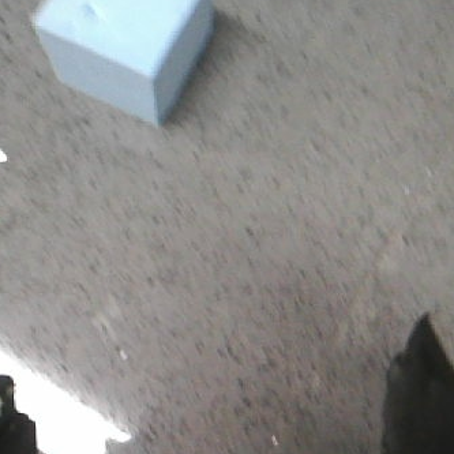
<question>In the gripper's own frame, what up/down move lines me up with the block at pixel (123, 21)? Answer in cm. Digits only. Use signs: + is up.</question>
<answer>5.5</answer>
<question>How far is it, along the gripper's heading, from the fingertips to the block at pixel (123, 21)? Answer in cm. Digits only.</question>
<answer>20.7</answer>
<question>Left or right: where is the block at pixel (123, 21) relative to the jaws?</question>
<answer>left</answer>
